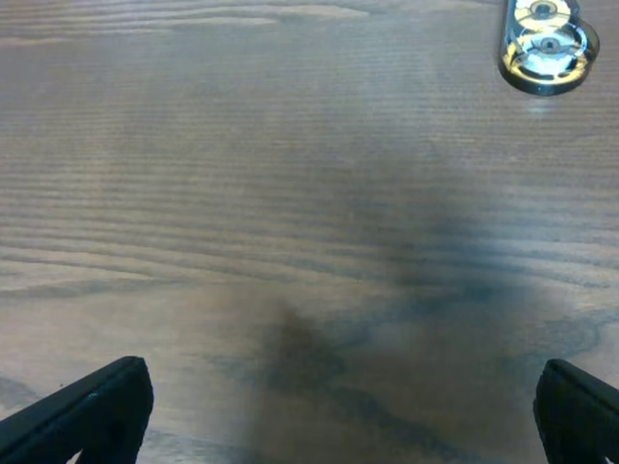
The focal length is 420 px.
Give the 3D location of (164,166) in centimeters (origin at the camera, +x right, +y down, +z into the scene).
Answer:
(-8.0, -3.6, 23.9)

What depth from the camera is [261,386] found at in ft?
0.570

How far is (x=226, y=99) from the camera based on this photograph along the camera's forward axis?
25.3 cm

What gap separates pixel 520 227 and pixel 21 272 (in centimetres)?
24.7

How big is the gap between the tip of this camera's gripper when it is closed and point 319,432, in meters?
0.079

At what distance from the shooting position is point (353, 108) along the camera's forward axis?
22.9 centimetres

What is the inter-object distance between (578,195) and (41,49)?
0.359m

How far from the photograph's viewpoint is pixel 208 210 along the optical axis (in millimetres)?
219

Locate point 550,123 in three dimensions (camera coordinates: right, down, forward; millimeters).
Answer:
(120, -55, 200)

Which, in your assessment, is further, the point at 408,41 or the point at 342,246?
the point at 408,41

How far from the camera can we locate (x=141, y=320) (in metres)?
0.199

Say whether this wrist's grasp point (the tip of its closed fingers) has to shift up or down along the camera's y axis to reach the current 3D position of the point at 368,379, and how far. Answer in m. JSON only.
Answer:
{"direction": "down", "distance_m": 0.025}

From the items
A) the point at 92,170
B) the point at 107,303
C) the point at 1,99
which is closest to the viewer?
the point at 107,303

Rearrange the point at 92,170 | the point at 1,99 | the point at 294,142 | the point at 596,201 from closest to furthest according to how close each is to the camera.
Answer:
the point at 596,201 → the point at 294,142 → the point at 92,170 → the point at 1,99

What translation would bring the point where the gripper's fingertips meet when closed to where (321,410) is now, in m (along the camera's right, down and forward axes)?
(-0.001, 0.036, 0.069)

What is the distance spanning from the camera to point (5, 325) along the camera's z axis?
0.699 feet

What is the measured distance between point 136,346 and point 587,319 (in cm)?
19.2

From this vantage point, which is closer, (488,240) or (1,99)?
(488,240)

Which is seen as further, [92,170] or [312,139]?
[92,170]

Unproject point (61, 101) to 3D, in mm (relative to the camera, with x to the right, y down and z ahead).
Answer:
(-160, -85, 282)

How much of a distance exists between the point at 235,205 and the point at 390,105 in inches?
3.90

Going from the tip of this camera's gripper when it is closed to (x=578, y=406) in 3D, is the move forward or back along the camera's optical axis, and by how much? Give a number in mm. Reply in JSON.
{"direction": "back", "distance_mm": 20}

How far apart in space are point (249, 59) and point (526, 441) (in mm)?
248

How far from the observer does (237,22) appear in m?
0.283

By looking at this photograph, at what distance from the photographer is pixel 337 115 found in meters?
0.230

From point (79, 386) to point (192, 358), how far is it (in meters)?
0.109

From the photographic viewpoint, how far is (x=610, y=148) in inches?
7.37
